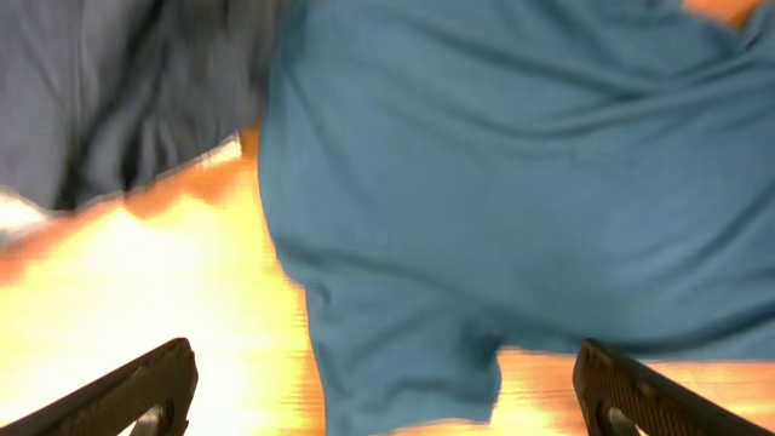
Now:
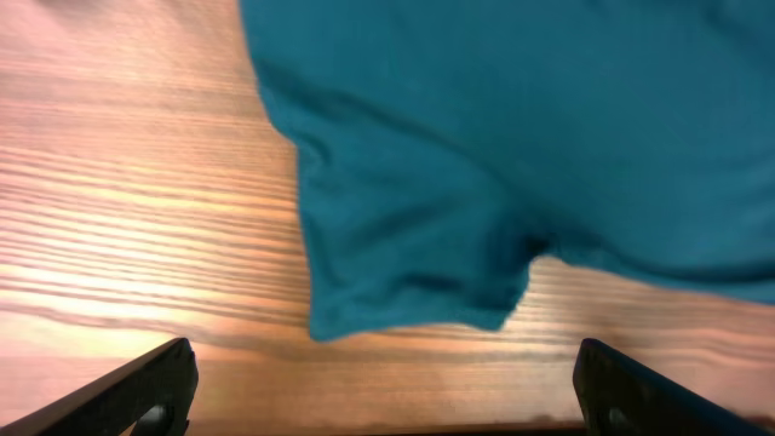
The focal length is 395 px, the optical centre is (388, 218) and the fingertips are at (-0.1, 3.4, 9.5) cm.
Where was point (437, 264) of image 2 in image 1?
[423, 368]
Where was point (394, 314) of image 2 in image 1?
[395, 416]
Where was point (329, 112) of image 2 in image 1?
[326, 264]
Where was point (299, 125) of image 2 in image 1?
[306, 276]
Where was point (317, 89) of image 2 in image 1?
[318, 249]
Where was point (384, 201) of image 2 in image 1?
[374, 324]
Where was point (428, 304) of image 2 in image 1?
[422, 404]
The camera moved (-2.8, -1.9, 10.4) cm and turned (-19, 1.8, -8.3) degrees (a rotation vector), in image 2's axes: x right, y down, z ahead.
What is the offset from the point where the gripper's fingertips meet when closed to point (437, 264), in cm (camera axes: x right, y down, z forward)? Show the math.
In image 1: (423, 368)
Lens distortion: small
Without the rotation = (423, 368) rotated by (19, -1.8, 8.3) degrees = (397, 233)
Shift in x = 397 - 437 = -40 px
Pixels from centre = 397 - 388 = 9 px
Depth = (focal length * move right - pixels from centre * move ahead) / shift = (395 * (-2.8) - 9 * 10.4) / (-40) = (-1106 - 93.6) / (-40) = -1199.6 / (-40) = 30.0 cm
Right of the camera = (x - centre x) * depth / focal length = (437 - 388) * 30.0 / 395 = 3.7 cm
Down from the camera = (y - centre y) * depth / focal length = (264 - 218) * 30.0 / 395 = 3.5 cm
Offset = (right, down, depth) - fingertips = (3.7, 3.5, 30.0) - (-0.1, 3.4, 9.5) = (3.8, 0.1, 20.5) cm
Between the fingers? no
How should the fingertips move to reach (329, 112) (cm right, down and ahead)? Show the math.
In image 1: (326, 264)
Lens distortion: small
Without the rotation = (326, 264) rotated by (19, -1.8, 8.3) degrees = (315, 121)
Shift in x = 315 - 329 = -14 px
Pixels from centre = 315 - 388 = -73 px
Depth = (focal length * move right - pixels from centre * move ahead) / shift = (395 * (-2.8) - (-73) * 10.4) / (-14) = (-1106 - (-759.2)) / (-14) = -346.8 / (-14) = 24.8 cm
Right of the camera = (x - centre x) * depth / focal length = (329 - 388) * 24.8 / 395 = -3.7 cm
Down from the camera = (y - centre y) * depth / focal length = (112 - 218) * 24.8 / 395 = -6.7 cm
Offset = (right, down, depth) - fingertips = (-3.7, -6.7, 24.8) - (-0.1, 3.4, 9.5) = (-3.6, -10.1, 15.3) cm
Between the fingers? no
